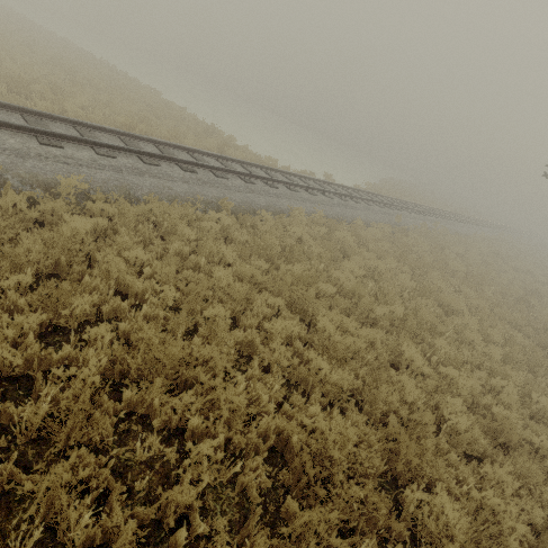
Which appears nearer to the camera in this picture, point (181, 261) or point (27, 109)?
point (181, 261)

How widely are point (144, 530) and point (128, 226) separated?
5.23 m

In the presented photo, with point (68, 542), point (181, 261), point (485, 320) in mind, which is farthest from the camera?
point (485, 320)

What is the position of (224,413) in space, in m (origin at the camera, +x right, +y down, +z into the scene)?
(-0.56, 1.56, 4.16)

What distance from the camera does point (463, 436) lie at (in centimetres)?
570

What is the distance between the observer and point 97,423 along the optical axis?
12.4 feet

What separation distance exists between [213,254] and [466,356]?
20.7 ft

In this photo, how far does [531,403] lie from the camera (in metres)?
7.62

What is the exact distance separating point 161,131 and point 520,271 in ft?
70.7

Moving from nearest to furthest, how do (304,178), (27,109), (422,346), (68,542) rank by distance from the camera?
1. (68,542)
2. (422,346)
3. (27,109)
4. (304,178)

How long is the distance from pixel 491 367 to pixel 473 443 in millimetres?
3602

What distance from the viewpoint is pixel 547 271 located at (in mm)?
24944

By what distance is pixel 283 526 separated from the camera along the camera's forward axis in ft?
12.6

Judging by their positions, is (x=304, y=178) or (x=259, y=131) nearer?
(x=304, y=178)

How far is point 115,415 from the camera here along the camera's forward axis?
13.5 ft

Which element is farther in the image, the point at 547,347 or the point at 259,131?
the point at 259,131

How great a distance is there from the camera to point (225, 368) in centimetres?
525

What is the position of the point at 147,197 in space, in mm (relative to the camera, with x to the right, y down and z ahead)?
(-2945, -1811, 8351)

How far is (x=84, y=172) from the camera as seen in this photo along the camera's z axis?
7979 mm

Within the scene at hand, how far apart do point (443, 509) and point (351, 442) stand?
1.26 meters

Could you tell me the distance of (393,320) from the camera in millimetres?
8643

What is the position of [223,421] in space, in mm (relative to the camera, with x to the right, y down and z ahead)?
(-555, 1608, 4057)

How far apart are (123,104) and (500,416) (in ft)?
58.3
